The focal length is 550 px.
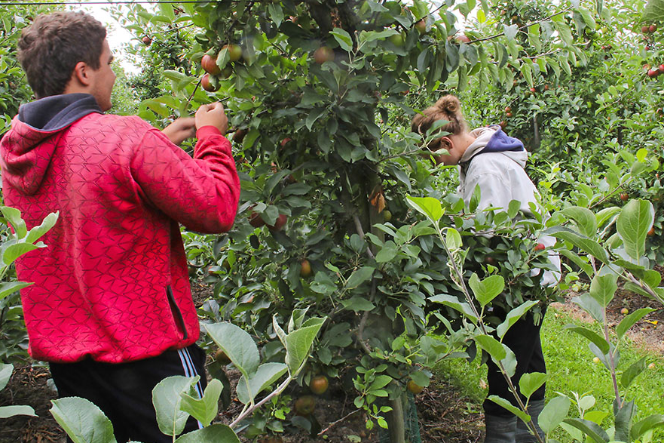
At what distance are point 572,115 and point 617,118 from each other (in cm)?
88

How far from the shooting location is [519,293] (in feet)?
6.87

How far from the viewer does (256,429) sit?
1.77 m

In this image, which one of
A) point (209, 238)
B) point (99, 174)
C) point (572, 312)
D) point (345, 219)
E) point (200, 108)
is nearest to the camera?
point (99, 174)

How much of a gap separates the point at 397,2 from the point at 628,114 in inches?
172

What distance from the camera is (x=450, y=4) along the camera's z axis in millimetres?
1790

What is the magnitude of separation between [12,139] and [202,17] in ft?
2.35

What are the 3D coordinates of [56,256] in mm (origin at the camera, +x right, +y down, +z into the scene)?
(-716, 90, 1442)

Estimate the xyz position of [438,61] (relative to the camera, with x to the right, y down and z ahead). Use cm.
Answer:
(37, -55, 188)

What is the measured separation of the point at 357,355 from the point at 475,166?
1.12 m

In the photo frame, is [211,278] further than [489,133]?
No

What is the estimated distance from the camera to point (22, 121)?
1.39 metres

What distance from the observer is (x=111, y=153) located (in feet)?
4.34

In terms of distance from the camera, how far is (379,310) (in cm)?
195

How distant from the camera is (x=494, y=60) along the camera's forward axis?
83.2 inches

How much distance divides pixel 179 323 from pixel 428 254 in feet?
3.13

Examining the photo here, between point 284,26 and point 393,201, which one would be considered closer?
point 284,26

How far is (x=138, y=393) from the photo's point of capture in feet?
4.68

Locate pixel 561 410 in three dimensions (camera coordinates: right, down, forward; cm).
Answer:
(33, 27, 78)

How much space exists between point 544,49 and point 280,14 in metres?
4.63

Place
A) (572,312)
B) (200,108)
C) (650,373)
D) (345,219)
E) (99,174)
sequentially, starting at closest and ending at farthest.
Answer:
1. (99,174)
2. (200,108)
3. (345,219)
4. (650,373)
5. (572,312)

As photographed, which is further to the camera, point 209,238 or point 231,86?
point 209,238

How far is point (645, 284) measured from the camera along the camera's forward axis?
0.72 m
